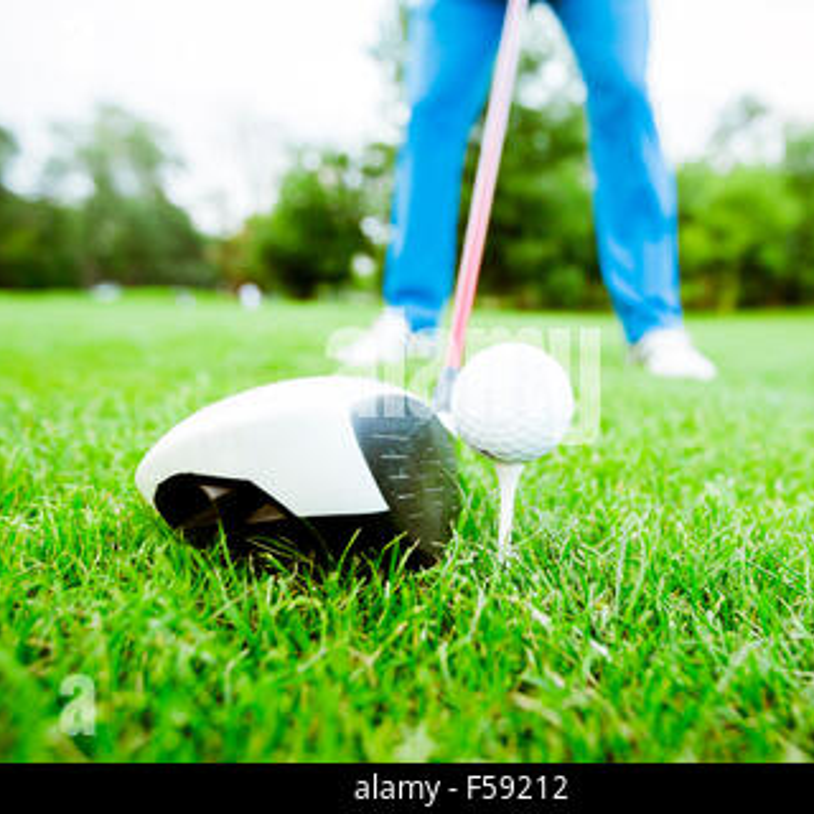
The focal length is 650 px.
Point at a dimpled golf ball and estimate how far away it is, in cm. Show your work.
Position in the image: (512, 403)
Edge pixels: (454, 393), (573, 413)
Size in the image = √((573 − 454)² + (413 − 393)²) = 121 px
Physical size ≈ 4.1 cm
Distance from the camera = focal length × physical size ÷ size in the image = 650 × 4.1 ÷ 121 = 22.0 cm
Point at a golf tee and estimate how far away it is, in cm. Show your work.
Position in the image: (507, 504)
Edge pixels: (502, 560), (510, 464)
Size in the image = √((510 − 502)² + (560 − 464)²) = 96 px
Physical size ≈ 3.6 cm
Distance from the camera = focal length × physical size ÷ size in the image = 650 × 3.6 ÷ 96 = 24.4 cm
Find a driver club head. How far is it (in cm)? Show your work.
Position in the image: (309, 471)
Edge pixels: (138, 466), (454, 471)
Size in the image = √((454 − 138)² + (471 − 466)²) = 316 px
Physical size ≈ 10.9 cm
Distance from the camera = focal length × physical size ÷ size in the image = 650 × 10.9 ÷ 316 = 22.4 cm
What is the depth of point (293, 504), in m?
0.22
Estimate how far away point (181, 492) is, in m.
0.23
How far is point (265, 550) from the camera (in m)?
0.23
